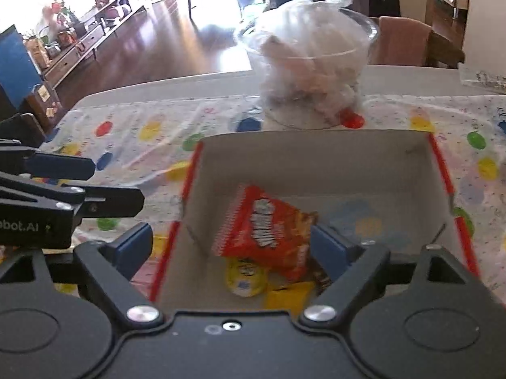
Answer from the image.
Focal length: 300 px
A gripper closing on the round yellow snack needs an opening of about 1.8 inches.
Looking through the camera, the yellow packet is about 11.3 inches away.
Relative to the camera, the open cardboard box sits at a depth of 14.1 inches.
